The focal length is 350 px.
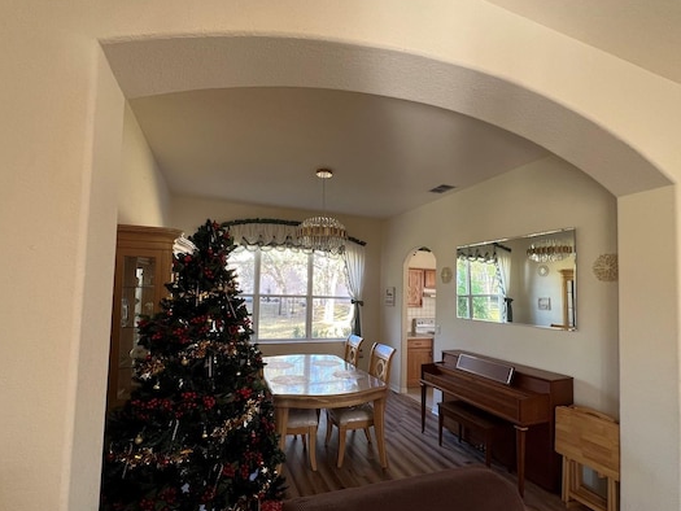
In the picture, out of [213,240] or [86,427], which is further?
[213,240]

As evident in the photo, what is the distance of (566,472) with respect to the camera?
7.93 feet

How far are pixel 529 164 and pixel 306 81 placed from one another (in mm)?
2577

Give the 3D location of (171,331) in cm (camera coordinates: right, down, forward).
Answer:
(-78, 35, 158)

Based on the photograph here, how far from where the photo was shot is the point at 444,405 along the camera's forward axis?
3227 millimetres

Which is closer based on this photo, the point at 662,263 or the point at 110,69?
the point at 110,69

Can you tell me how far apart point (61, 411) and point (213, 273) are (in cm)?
88

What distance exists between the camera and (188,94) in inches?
87.7

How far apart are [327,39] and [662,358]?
7.67 ft

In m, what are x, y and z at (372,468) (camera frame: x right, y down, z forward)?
(0.26, 1.76, 2.75)

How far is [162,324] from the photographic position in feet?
5.25

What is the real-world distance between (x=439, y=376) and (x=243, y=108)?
2937 mm

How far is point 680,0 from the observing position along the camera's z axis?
147 centimetres

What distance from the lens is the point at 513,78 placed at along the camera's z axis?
1486mm

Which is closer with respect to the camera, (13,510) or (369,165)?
(13,510)

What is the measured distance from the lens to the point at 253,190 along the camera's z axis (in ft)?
14.0

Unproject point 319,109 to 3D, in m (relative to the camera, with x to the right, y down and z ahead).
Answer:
(-0.14, -0.96, 2.37)

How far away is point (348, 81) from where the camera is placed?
1423 mm

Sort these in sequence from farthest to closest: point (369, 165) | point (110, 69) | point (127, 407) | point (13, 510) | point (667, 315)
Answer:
point (369, 165) > point (667, 315) > point (127, 407) > point (110, 69) > point (13, 510)

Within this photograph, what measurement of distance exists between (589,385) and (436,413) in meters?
1.86

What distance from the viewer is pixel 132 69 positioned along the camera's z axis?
1.16m

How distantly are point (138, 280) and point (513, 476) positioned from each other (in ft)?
10.5

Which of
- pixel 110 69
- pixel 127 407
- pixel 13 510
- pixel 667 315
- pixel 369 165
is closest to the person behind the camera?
pixel 13 510
